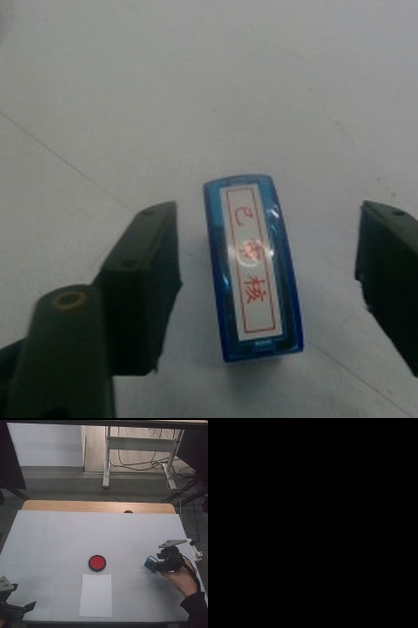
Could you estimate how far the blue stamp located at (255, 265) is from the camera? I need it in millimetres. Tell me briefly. Close to 88 mm.
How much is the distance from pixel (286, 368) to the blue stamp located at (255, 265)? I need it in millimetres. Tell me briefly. About 65 mm.
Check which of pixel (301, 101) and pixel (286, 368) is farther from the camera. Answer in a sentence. Pixel (301, 101) sits farther back.
